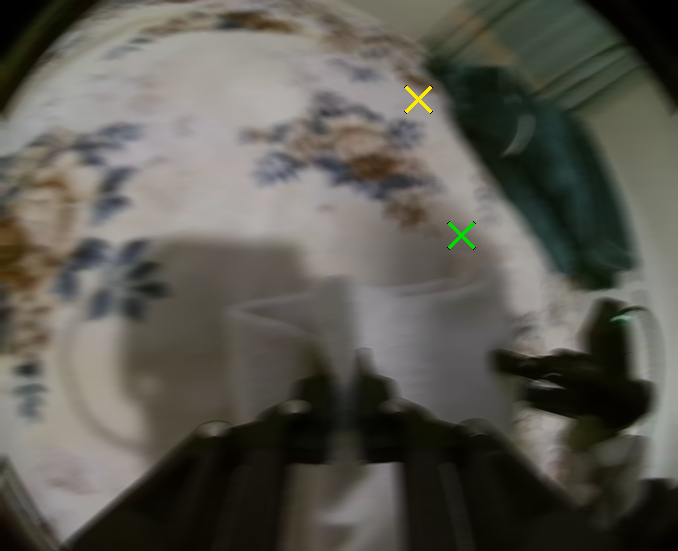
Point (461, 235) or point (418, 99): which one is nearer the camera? Point (461, 235).
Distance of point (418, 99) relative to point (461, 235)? 0.286 meters.
